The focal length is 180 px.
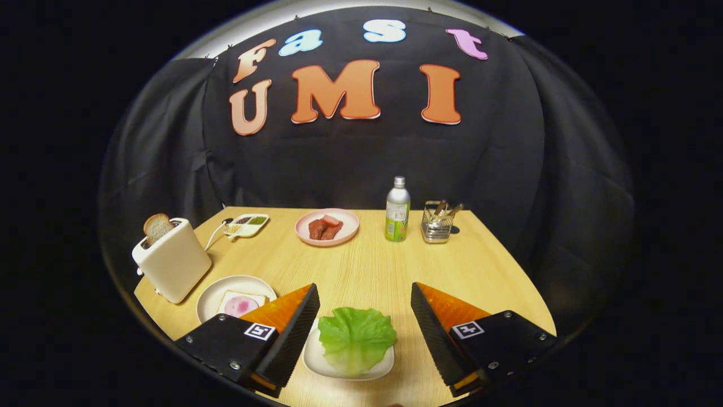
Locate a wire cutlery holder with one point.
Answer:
(439,222)

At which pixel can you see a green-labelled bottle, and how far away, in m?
(397, 210), 0.448 m

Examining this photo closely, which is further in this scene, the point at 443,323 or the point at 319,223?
the point at 319,223

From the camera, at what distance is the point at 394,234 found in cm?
49.0

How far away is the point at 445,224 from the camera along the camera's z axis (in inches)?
17.94

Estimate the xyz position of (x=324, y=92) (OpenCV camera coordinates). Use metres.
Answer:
(-0.169, -0.545, 0.587)

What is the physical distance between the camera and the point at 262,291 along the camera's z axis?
0.303 meters

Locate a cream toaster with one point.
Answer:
[172, 260]

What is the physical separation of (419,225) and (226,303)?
0.576 m

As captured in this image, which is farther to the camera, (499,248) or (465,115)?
(465,115)

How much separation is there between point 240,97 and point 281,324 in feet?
3.673

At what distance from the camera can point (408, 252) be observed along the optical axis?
0.457 metres

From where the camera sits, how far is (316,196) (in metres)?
0.834

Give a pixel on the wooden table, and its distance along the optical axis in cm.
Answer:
[367, 265], 41.7 cm

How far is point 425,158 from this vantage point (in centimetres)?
67.2

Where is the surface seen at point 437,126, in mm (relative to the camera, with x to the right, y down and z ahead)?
(270, -369, 603)

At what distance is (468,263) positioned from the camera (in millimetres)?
389

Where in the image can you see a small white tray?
[316, 362]

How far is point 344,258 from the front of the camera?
447mm

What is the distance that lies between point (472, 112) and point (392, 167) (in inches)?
17.23

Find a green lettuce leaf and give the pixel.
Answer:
(356,337)

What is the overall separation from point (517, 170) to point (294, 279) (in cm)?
94.6

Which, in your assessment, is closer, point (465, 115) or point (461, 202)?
point (465, 115)
